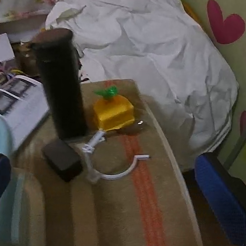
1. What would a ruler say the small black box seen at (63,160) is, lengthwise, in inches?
Roughly 2.9 in
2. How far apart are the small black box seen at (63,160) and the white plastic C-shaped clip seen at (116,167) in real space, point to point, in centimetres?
Roughly 9.2 cm
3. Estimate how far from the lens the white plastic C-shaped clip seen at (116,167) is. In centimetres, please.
Roughly 37.0 cm
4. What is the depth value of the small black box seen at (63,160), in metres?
Roughly 0.345 m
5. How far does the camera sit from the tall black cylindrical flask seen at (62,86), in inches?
Roughly 13.9 in
